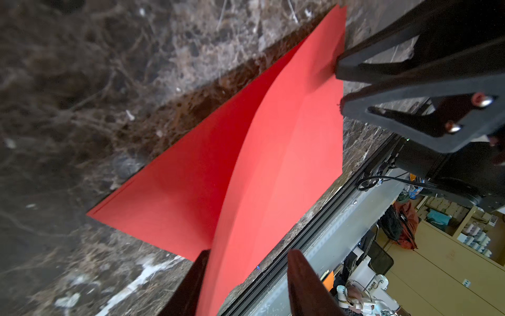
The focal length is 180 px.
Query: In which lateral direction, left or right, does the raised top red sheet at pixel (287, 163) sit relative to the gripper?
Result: right
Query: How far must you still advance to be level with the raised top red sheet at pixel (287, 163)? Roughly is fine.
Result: 0.08 m
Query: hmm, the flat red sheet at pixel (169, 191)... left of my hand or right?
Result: left
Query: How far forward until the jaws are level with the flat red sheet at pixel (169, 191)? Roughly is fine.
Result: 0.02 m
